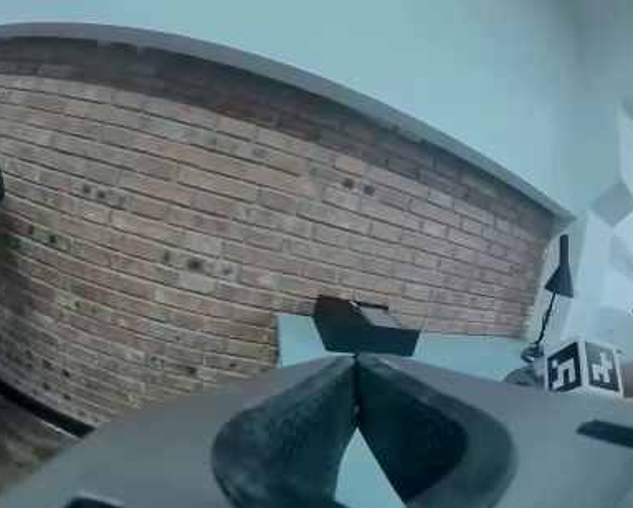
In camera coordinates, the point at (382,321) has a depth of 68 centimetres.
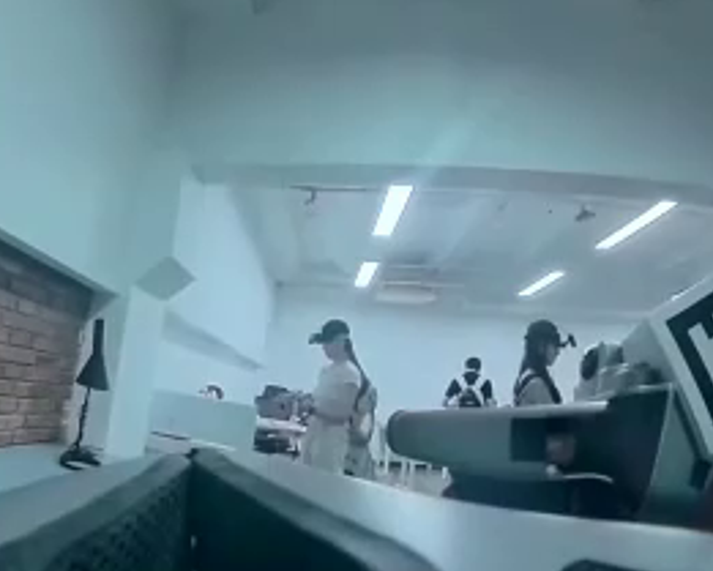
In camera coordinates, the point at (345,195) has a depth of 409 centimetres.
